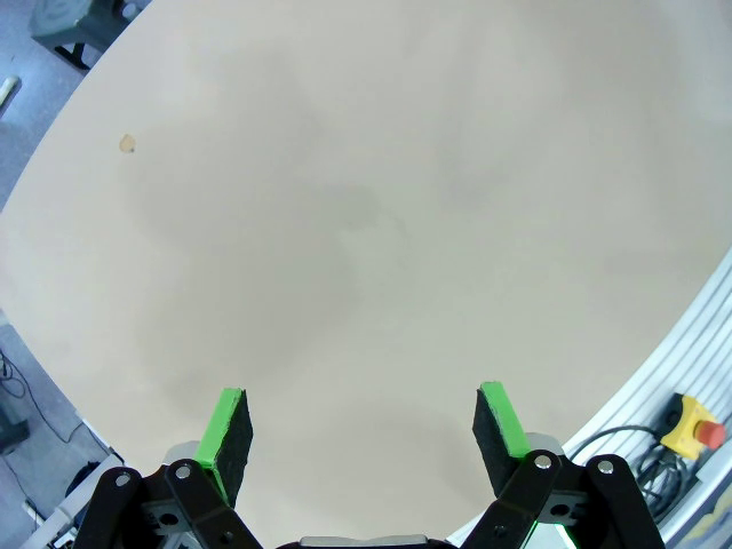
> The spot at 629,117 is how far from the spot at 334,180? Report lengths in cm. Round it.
28 cm
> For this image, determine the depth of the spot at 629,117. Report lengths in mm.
311 mm
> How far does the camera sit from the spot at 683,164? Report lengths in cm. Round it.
32 cm
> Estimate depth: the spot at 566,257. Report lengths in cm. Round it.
33 cm
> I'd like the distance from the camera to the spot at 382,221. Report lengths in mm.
329 mm
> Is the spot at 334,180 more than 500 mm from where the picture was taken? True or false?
False
